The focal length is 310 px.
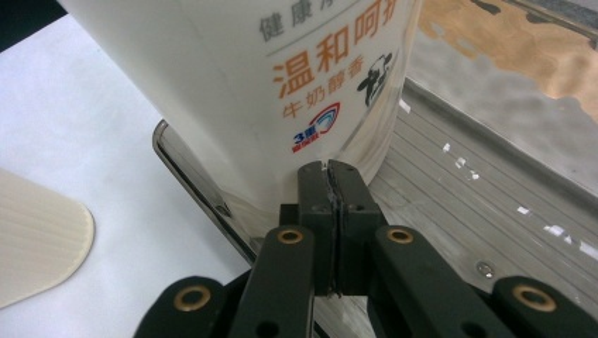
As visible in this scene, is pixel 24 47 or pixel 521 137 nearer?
pixel 521 137

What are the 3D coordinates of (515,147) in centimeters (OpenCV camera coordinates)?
(12.7, -1.3, 17.8)

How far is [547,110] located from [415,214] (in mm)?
83

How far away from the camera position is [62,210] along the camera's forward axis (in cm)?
17.1

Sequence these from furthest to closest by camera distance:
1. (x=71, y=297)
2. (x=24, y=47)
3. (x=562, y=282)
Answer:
(x=24, y=47)
(x=71, y=297)
(x=562, y=282)

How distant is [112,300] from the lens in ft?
0.548

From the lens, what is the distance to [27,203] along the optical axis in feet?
0.495

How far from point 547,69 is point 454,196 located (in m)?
0.073

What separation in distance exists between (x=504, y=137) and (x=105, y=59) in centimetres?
30.3

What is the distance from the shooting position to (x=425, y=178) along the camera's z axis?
0.177 m

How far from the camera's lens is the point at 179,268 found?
171 millimetres

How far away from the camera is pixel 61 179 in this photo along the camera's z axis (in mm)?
207

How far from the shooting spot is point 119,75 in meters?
0.245

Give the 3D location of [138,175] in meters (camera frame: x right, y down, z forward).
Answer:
(-0.105, 0.004, 0.201)

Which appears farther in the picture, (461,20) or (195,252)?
(195,252)

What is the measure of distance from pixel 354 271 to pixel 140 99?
8.60 inches

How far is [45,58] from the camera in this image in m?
0.264

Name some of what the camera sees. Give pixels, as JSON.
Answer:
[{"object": "white bottle", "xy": [282, 90]}]
